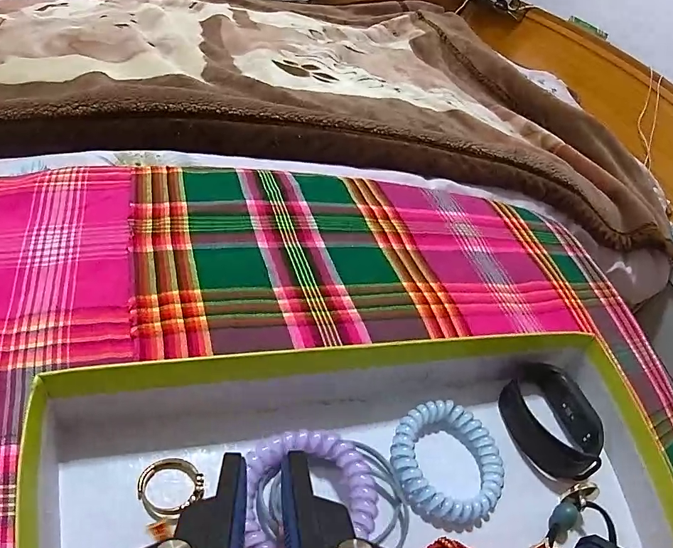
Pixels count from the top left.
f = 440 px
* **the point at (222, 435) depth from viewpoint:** 5.7 in
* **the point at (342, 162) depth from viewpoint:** 17.1 in
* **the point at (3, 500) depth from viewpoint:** 4.0 in
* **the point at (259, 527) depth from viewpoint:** 4.8 in
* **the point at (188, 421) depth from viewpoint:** 5.6 in
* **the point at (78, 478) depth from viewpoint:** 4.6 in
